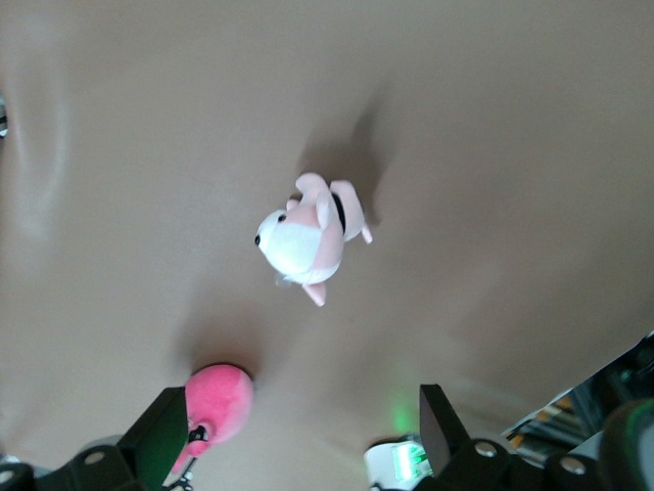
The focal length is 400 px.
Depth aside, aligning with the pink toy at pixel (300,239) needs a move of 0.8in to the left and 1.2in up.
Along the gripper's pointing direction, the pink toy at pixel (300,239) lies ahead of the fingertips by 13.0in.
